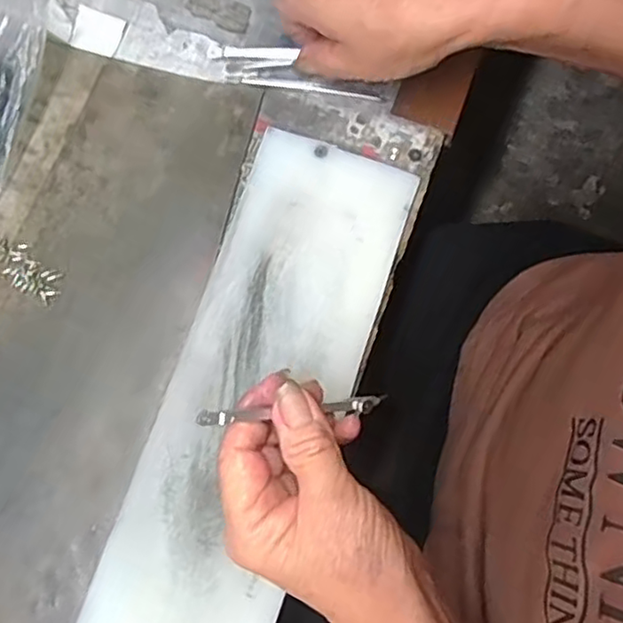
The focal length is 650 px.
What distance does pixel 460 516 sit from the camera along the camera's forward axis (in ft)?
1.207

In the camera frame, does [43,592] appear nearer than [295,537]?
No

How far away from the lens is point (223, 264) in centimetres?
36.0

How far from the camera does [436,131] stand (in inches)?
14.99

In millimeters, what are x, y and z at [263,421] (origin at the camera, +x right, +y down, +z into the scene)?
(-20, 46, 275)

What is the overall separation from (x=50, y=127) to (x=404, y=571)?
0.315m

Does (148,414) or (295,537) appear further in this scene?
(148,414)

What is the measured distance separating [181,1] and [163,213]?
5.47 inches

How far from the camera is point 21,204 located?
0.381 meters

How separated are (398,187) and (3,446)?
0.258 meters

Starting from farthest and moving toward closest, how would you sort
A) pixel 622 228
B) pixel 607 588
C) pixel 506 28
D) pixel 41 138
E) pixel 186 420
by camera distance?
1. pixel 622 228
2. pixel 41 138
3. pixel 186 420
4. pixel 506 28
5. pixel 607 588

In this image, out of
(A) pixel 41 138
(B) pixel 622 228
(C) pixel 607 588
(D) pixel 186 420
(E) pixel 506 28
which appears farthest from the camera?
(B) pixel 622 228

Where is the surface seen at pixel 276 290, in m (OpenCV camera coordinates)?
(-0.019, -0.011, 0.358)

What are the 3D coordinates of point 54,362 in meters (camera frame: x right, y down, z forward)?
(-0.143, 0.028, 0.363)

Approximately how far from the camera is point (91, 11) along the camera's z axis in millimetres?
404

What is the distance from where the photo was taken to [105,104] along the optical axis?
1.279 feet

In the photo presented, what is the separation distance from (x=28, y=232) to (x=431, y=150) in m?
0.238

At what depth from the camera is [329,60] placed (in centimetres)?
35.9

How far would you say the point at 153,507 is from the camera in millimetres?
340

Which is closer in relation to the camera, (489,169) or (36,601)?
(36,601)

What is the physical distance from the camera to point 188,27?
0.402 meters

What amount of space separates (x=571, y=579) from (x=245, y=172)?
0.869 feet

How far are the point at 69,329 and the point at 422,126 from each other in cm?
23.3
